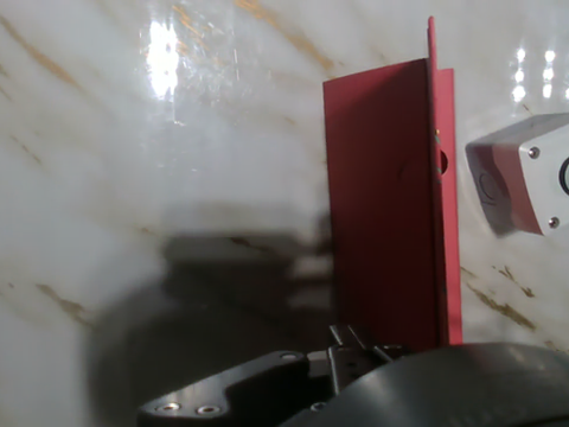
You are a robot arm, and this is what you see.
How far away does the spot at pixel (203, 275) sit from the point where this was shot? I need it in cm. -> 41.8
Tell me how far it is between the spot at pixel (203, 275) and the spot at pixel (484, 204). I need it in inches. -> 9.3
